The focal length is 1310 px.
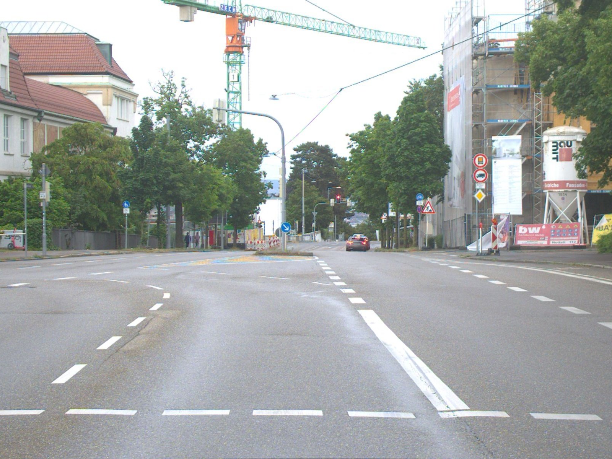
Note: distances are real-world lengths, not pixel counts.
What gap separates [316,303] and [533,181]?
167ft

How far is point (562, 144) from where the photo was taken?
71.0m

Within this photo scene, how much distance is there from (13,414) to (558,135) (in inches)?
2505

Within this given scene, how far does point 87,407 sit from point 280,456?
2.54 m

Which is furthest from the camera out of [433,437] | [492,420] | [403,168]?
[403,168]

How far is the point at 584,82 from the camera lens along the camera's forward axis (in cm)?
4629

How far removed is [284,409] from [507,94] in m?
69.0

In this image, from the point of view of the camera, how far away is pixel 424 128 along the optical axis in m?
75.8

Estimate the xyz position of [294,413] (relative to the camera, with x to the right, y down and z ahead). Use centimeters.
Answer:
(-9, 138, 987)

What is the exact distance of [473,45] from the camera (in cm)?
7905

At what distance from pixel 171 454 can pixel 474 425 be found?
2.43 meters

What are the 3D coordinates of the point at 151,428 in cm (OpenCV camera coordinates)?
(-110, 141, 933)

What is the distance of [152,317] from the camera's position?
745 inches

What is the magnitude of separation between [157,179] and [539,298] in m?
55.2

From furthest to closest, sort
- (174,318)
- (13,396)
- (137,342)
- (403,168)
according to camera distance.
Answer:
(403,168) > (174,318) > (137,342) > (13,396)

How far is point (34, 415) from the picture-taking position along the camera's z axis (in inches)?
386

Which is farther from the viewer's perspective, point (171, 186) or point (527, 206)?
point (171, 186)

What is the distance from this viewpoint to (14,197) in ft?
224

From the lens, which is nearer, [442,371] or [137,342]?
[442,371]

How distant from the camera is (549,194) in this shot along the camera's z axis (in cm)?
7630

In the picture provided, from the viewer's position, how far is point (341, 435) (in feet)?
29.4

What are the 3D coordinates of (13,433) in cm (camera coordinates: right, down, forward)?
(-199, 138, 892)

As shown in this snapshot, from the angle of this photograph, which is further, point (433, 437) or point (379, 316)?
point (379, 316)
